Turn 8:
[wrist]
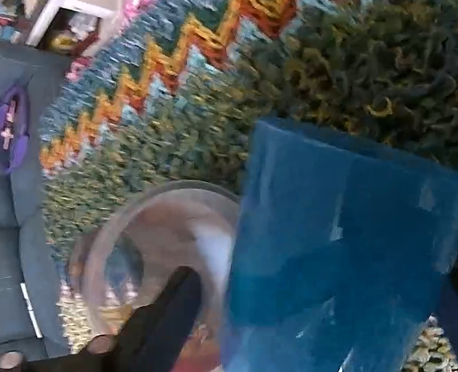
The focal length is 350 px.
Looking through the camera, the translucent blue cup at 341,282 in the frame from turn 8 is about 8.2 centimetres away.
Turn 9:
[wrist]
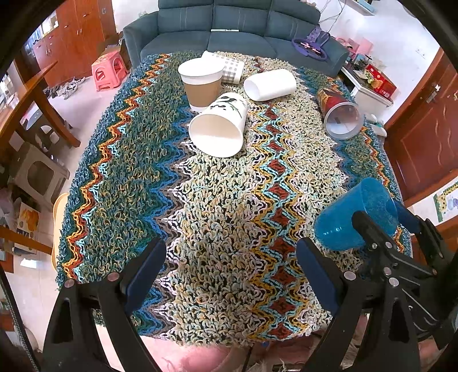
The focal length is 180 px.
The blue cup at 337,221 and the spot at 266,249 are 9.1 centimetres apart.
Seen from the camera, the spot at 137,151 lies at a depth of 23.7 centimetres.
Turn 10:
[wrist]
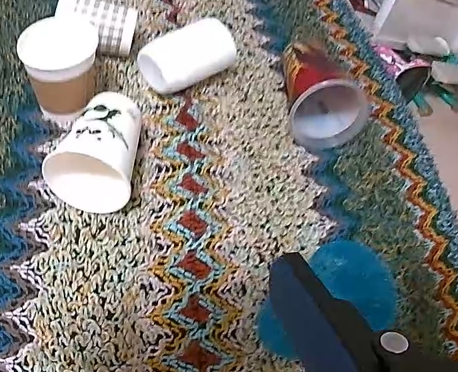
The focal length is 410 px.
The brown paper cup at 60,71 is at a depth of 30.5 centimetres.
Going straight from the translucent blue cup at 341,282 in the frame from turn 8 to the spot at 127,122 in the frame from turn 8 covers 19.3 centimetres.
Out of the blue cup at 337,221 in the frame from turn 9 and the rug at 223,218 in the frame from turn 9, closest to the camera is the blue cup.
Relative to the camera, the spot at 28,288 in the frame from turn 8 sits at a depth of 149.0 centimetres.
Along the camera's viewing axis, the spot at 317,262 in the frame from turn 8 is 8.3 centimetres out.
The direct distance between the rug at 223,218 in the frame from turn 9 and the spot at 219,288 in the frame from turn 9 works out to 8.6 centimetres.
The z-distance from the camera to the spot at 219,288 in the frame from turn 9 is 17.8 centimetres.
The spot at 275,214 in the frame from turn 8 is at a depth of 8.9 centimetres.
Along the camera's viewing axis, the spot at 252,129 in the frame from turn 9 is 27.9 centimetres out.
